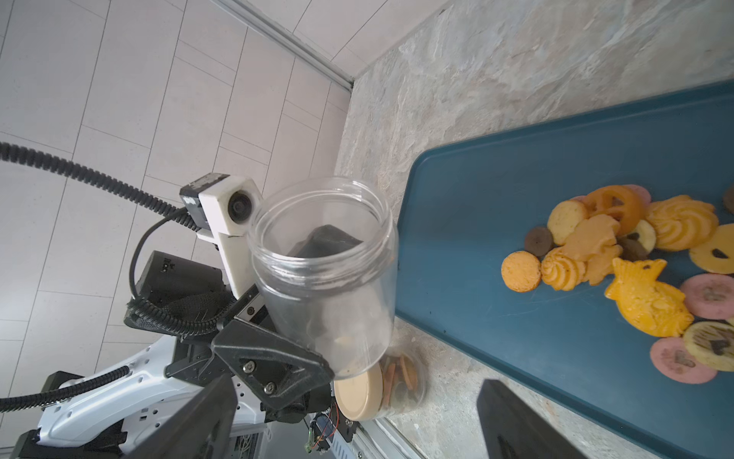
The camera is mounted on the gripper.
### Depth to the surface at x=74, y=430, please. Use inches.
Roughly 11.5 inches

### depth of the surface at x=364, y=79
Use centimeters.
Roughly 72.5 centimeters

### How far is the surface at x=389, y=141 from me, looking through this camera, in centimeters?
Roughly 56.2 centimeters

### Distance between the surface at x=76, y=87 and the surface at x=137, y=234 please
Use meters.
Roughly 0.301 meters

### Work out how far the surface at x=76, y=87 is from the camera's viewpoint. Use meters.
Roughly 0.535 meters

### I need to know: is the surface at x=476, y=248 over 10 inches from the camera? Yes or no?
Yes

